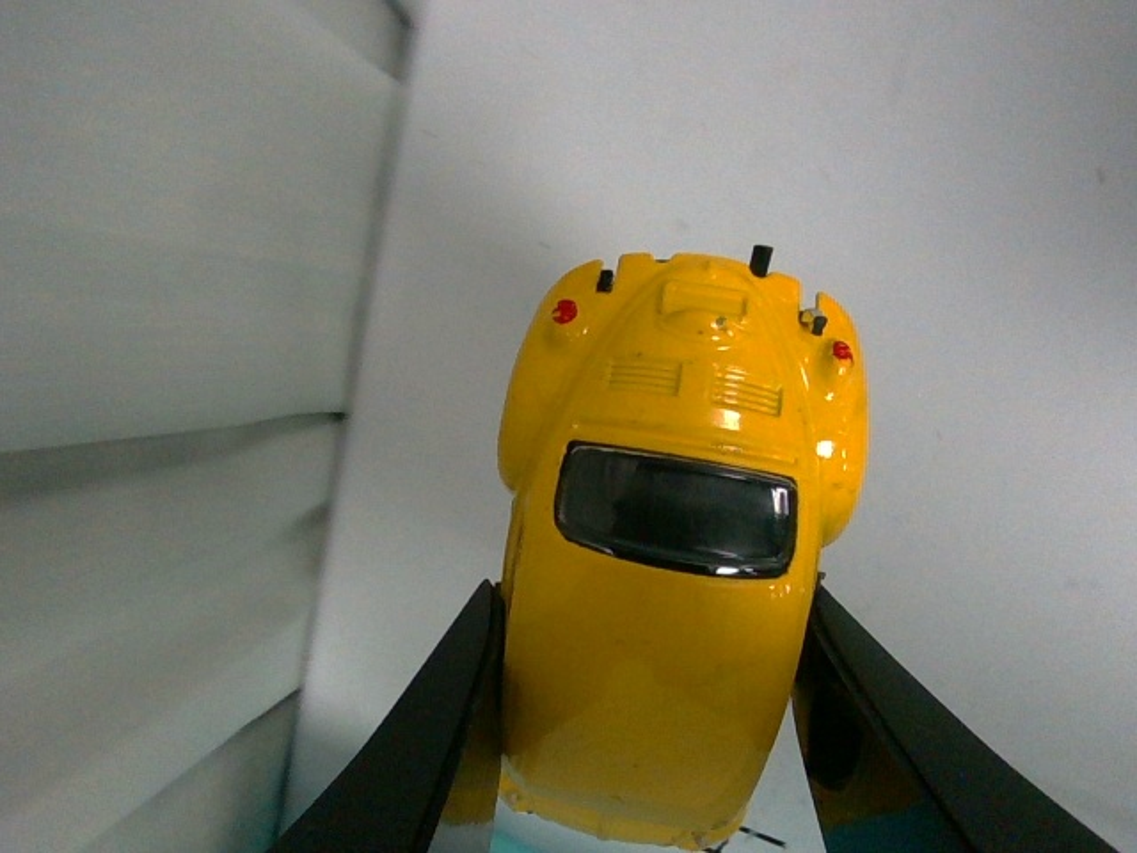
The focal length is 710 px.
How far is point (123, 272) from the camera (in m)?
0.157
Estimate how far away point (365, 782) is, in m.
0.064
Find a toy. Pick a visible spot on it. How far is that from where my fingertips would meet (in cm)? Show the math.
Where the fingertips would meet: at (630, 586), depth: about 10.2 cm
Toy: at (684, 439), depth: about 7.7 cm
Forward = object depth - fingertip depth = 7.7 - 10.2 = -2.5 cm
Right of the fingertips: about 0.4 cm
Down from the fingertips: about -2.1 cm
Straight-line distance = sqrt(forward^2 + right^2 + down^2) = sqrt((-2.5)^2 + 0.4^2 + (-2.1)^2) = 3.3 cm
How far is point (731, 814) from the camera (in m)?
0.086
